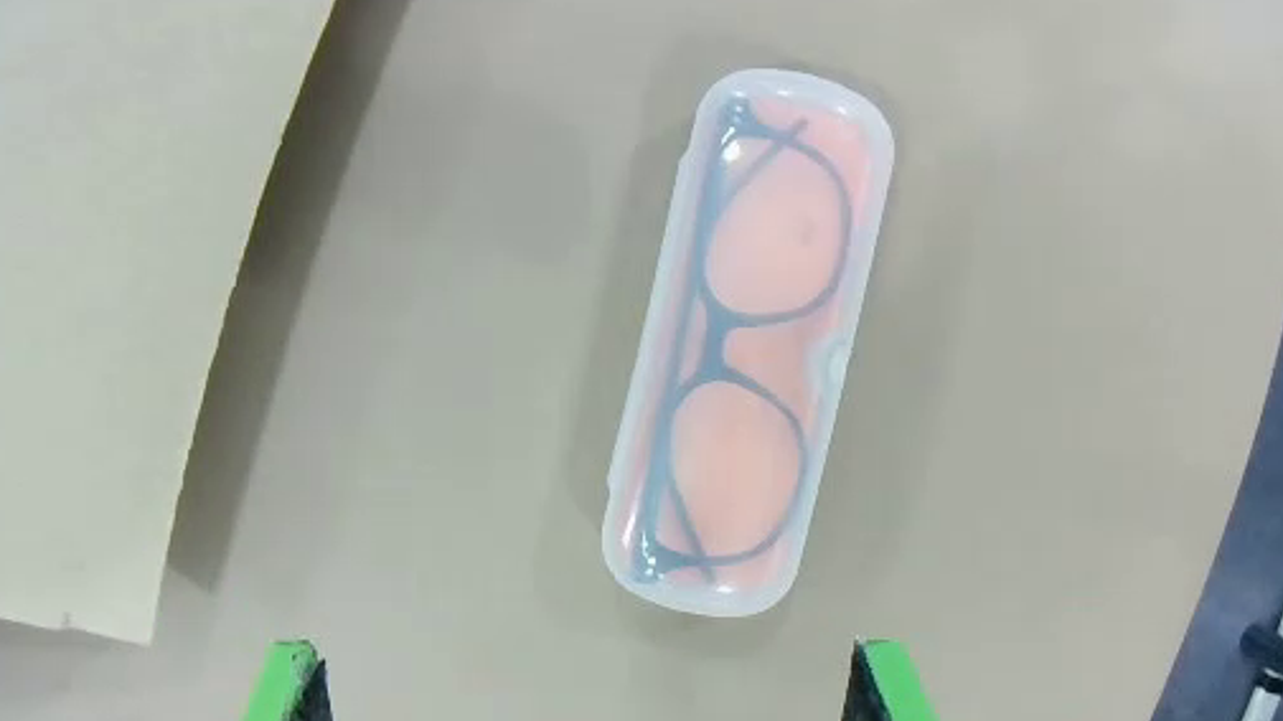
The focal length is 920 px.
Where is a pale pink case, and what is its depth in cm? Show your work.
Position in the image: (755, 343)
Edge pixels: (684, 610), (807, 75)
Apparent size = √((807 - 684)² + (610 - 75)²) = 549 px
Actual size ≈ 17.5 cm
Depth = focal length · actual size / apparent size = 920 · 17.5 / 549 = 29.3 cm
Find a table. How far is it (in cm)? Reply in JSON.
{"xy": [1063, 156], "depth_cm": 28.1}
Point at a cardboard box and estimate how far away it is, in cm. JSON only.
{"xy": [74, 181], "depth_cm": 21.3}
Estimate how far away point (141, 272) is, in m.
0.23
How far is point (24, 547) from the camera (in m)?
0.23
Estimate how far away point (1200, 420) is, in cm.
29.1
